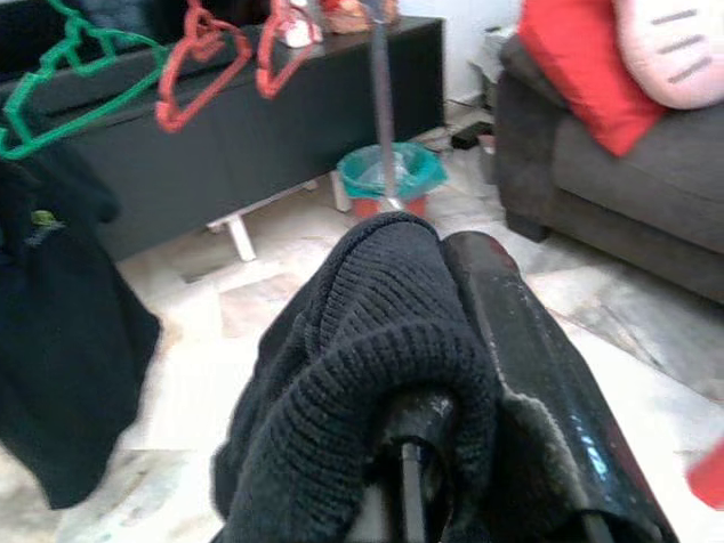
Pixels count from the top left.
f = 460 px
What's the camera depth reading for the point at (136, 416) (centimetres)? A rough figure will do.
96 cm

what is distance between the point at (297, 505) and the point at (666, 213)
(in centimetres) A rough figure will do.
109 cm

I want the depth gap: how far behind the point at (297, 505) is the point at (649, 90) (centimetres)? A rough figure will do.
81 cm

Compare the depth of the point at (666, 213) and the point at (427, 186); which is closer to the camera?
The point at (666, 213)

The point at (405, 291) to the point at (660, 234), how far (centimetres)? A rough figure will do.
114 cm

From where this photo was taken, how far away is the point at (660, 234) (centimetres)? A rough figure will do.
100 cm

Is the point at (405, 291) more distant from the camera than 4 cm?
Yep

